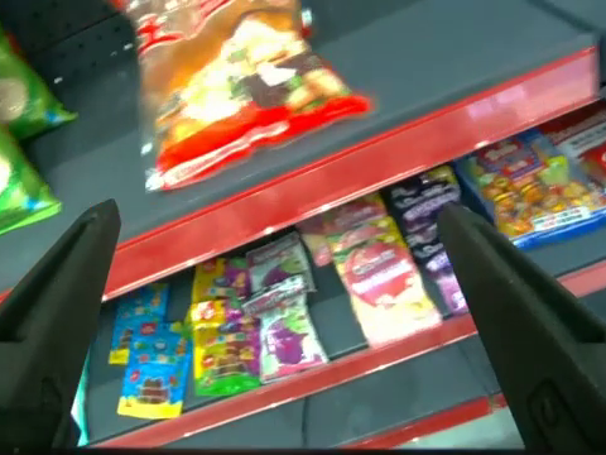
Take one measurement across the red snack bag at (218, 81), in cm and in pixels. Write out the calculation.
Real size ≈ 15.6 cm
Edge pixels: (140, 95), (326, 64)
Size in the image = √((326 − 140)² + (95 − 64)²) = 189 px
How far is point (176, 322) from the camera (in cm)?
74.2
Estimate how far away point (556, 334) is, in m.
0.077
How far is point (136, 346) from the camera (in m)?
0.732
